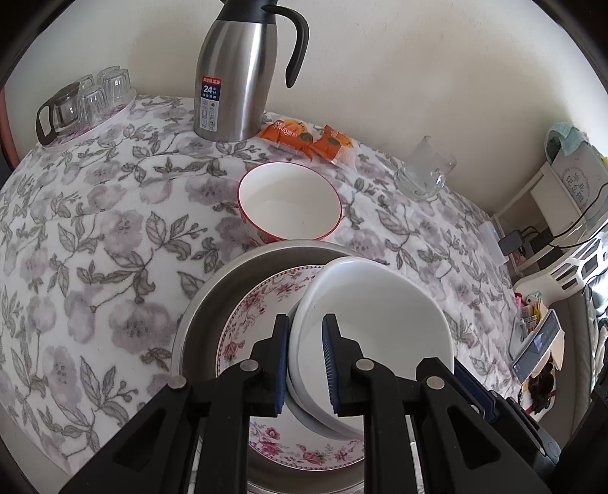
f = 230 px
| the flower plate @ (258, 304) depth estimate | 19.0 centimeters |
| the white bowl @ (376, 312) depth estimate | 15.8 centimeters |
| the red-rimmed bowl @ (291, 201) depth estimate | 30.3 centimeters |
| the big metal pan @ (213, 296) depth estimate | 17.0 centimeters |
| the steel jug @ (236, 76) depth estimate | 24.7 centimeters |
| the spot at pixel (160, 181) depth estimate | 26.6 centimeters |
